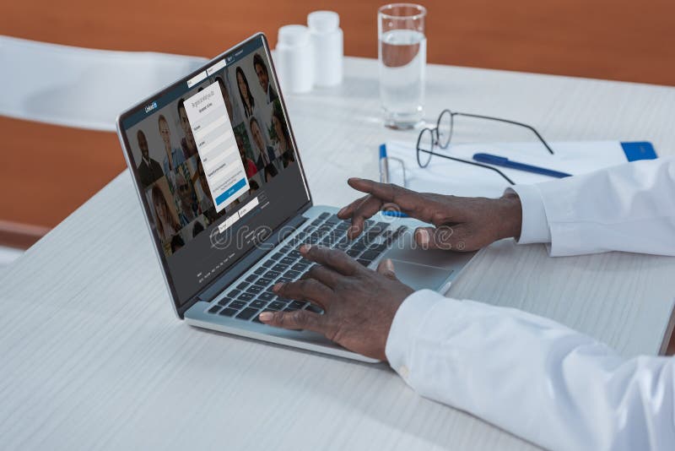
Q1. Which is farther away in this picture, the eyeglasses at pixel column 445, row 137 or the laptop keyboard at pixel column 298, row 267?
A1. eyeglasses

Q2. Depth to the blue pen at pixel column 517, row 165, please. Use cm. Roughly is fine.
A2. 151

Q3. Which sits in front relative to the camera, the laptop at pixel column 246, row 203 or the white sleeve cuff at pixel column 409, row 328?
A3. white sleeve cuff

